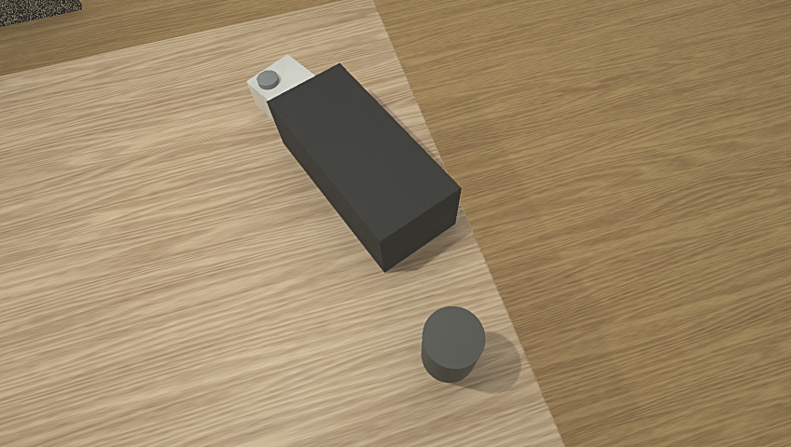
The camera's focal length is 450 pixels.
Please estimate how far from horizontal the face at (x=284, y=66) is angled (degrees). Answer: about 0°
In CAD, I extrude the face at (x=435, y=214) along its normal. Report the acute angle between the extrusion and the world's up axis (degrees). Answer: about 90°
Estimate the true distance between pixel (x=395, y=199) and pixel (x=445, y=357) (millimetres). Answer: about 155 mm
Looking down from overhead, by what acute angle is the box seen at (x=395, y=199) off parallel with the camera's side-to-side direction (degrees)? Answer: about 54°
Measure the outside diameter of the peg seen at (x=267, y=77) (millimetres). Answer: about 26 mm
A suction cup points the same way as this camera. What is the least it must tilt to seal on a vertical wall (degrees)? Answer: about 62°
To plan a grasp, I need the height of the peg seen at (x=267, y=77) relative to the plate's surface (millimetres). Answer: about 7 mm
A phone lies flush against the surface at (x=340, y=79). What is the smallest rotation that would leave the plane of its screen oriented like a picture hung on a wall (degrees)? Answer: about 90°
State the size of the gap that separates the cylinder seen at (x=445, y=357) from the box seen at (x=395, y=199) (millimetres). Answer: about 81 mm
